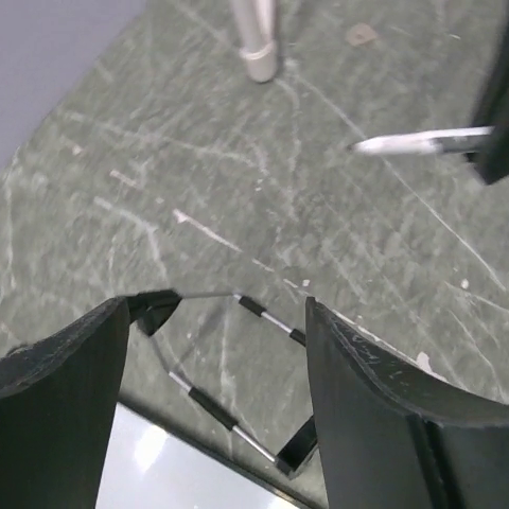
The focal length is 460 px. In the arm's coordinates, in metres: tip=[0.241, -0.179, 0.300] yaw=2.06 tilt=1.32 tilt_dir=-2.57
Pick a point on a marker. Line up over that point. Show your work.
Marker: pixel (446, 140)
Where the gripper would land: (326, 408)
Error right in the picture ≈ 0.086 m
Error up in the picture ≈ 0.076 m
Picture right, in the arm's axes = (cos(yaw), sin(yaw)) = (cos(2.06), sin(2.06)) = (-0.470, 0.883)
Picture up, in the arm's axes = (-sin(yaw), cos(yaw)) = (-0.883, -0.470)
Move = error right × picture right + error up × picture up = 0.086 × (-0.470, 0.883) + 0.076 × (-0.883, -0.470) = (-0.108, 0.040) m
New position = tip + move = (0.241, -0.179) + (-0.108, 0.040) = (0.133, -0.139) m
Length of the move = √((-0.108)² + 0.040²) = 0.115 m
Lined up to begin with (within 0.02 m)? 0.115 ≥ 0.02, so no
